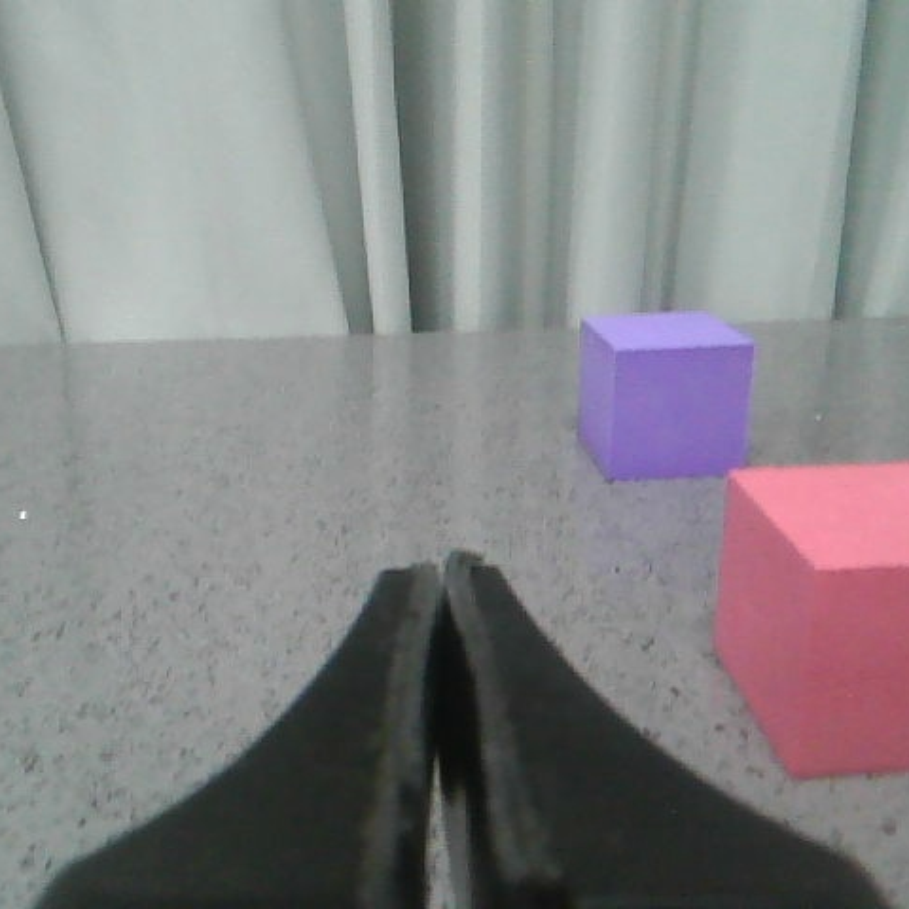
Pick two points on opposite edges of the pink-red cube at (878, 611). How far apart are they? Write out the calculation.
True span: about 8.4 cm
Edges: (878, 464), (878, 771)
Apparent span = 771 - 464 = 307 px
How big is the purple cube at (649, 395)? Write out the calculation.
True span: about 7.7 cm
Edges: (580, 395), (748, 395)
Apparent span = 748 - 580 = 168 px
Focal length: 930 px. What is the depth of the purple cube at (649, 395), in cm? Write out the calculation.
Depth = focal length * true span / apparent span = 930 * 7.7 / 168 = 42.6 cm
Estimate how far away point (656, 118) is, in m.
0.63
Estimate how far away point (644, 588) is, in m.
0.32
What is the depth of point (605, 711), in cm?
8.2
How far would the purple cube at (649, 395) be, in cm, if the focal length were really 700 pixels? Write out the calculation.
Depth = focal length * true span / apparent span = 700 * 7.7 / 168 = 32.1 cm
